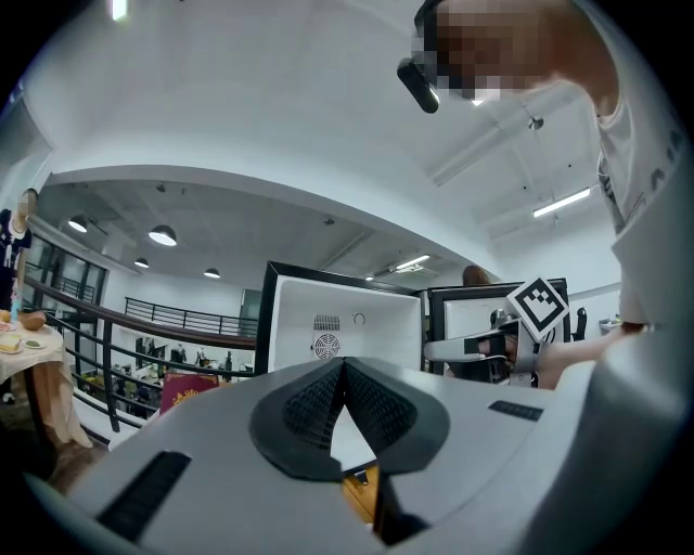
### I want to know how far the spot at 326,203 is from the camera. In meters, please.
1.337 m

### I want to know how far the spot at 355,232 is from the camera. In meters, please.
3.416 m

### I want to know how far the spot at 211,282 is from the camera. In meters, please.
4.939 m

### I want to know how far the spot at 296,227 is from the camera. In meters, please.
3.210 m

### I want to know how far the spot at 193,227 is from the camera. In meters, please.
2.891 m

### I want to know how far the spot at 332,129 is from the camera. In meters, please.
1.555 m

